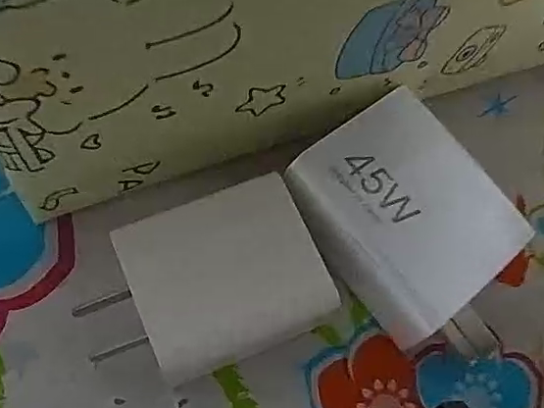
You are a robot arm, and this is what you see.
Operator: A hand sweeping in sideways from the right side of the frame would come level with which one first, the white adapter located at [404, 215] or the white charger block located at [224, 277]?
Robot: The white adapter
Operator: With columns numbered from the right edge, is the column shift that would bring the white adapter to the centre positive or negative?
Robot: Positive
Operator: Suppose you tipped the photo onto its side so its top edge faced right. Which of the white adapter or the white charger block located at [224, 277] would sit nearer the left edge?
Robot: The white charger block
